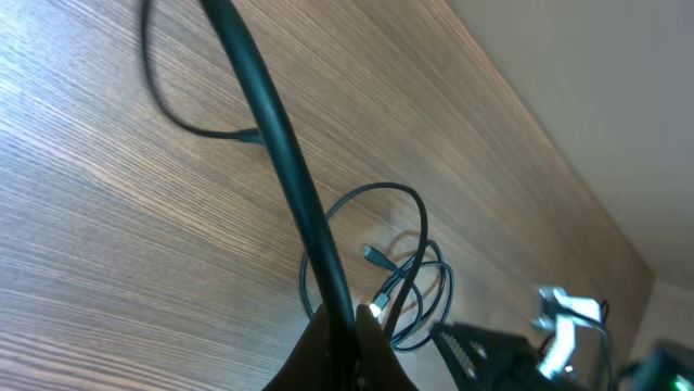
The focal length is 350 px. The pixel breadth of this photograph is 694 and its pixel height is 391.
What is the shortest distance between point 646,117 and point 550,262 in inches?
10.98

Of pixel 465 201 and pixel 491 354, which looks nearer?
pixel 491 354

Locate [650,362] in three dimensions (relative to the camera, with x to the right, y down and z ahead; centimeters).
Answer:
(22.7, 12.5, 26.2)

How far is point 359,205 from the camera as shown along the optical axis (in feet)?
1.322

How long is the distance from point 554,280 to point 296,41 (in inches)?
23.57

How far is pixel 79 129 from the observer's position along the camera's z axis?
26.6cm

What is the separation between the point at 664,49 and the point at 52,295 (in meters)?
0.604

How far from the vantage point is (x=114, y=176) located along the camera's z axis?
0.281 meters

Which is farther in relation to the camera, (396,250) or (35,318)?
(396,250)

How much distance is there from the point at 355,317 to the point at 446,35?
17.56 inches

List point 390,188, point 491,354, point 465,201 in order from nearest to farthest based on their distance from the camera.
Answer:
point 491,354 → point 390,188 → point 465,201

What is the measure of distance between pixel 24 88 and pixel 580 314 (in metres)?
0.481

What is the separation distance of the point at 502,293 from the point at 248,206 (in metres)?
0.430

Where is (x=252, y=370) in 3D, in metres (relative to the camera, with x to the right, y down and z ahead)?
(-0.098, 0.178, 0.357)

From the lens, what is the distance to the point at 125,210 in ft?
0.942

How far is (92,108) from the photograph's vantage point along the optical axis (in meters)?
0.269

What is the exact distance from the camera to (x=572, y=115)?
0.514m

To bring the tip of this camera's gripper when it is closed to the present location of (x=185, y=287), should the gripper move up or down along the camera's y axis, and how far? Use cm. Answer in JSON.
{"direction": "down", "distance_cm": 4.8}

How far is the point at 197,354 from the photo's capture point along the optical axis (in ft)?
1.077

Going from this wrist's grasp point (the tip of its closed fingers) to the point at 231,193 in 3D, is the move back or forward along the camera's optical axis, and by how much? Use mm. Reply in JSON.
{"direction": "forward", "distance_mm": 234}

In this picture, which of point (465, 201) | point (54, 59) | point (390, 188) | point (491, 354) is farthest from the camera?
point (465, 201)

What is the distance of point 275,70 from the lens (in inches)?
13.32

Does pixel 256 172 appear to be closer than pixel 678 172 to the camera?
Yes

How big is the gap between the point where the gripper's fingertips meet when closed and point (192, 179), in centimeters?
26.0

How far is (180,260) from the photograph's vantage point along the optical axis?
31.2 centimetres

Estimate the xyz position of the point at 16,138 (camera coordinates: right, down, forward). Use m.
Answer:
(-0.237, -0.041, 0.249)

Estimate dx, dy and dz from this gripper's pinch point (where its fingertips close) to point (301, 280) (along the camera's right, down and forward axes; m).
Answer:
(-0.048, 0.055, 0.278)
